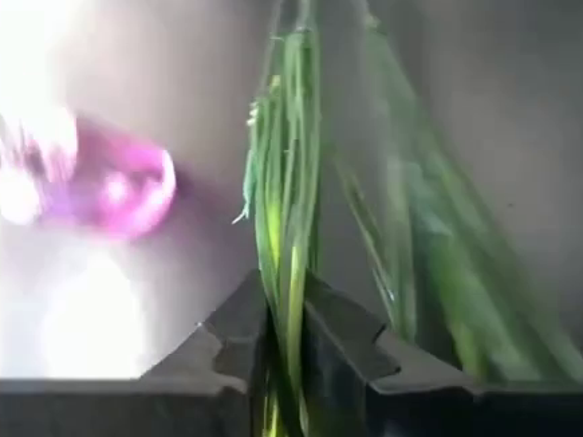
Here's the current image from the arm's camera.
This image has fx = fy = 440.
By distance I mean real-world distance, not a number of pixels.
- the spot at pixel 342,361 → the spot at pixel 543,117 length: 0.137 metres.
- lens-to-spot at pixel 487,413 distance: 0.037 metres.
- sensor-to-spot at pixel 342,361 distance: 0.067 metres.
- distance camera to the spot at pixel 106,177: 0.204 metres.
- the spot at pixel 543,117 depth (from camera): 0.162 metres.
